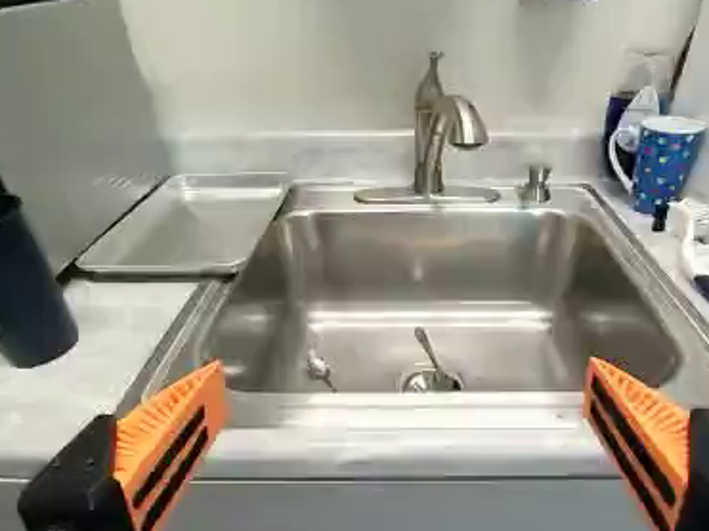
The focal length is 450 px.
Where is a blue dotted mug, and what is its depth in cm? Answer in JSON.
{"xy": [666, 144], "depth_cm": 64.7}
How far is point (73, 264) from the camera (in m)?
0.589
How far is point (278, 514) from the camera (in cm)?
42.5
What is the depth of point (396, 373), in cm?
72.2
